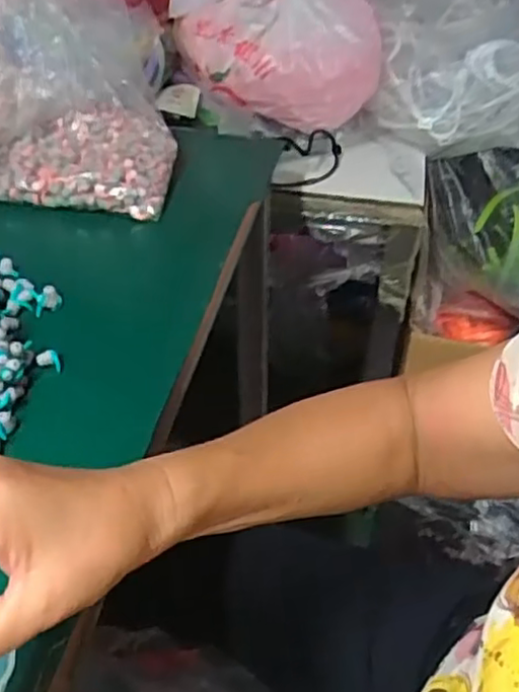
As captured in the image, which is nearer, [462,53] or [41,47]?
[41,47]

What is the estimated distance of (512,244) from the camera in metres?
0.91

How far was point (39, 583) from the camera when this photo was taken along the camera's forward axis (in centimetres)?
26.2

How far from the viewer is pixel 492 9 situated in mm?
897

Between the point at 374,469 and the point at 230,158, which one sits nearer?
the point at 374,469

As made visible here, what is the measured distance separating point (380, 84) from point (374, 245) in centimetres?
21.2

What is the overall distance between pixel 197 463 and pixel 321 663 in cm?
34.0

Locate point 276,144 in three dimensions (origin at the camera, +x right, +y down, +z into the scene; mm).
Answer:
(22, -241, 838)

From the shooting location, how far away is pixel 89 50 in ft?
2.34

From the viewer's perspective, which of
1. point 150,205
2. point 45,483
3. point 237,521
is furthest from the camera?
point 150,205

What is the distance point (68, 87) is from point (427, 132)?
1.479 feet

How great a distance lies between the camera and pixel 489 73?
0.87 m

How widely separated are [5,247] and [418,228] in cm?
48.6

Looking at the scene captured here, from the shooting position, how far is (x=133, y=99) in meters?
0.73

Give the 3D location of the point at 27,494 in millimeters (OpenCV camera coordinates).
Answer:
(-90, 59, 264)

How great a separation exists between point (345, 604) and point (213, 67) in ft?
2.06

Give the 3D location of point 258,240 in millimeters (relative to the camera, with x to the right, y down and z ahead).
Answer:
(1, -133, 882)

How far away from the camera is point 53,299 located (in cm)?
56.5

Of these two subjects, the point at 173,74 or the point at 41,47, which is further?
the point at 173,74

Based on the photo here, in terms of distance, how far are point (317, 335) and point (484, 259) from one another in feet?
2.60

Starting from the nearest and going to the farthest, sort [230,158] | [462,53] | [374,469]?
1. [374,469]
2. [230,158]
3. [462,53]

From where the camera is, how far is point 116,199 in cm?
65.9

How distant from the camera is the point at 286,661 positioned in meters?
0.57
